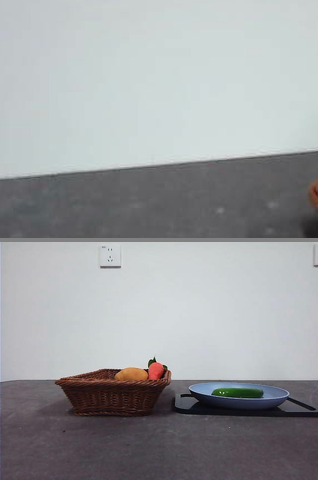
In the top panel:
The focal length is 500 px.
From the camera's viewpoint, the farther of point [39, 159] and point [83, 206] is point [39, 159].
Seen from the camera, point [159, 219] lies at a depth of 58.4cm.
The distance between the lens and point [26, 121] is 76.2cm.
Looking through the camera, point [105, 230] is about 57.2cm away.
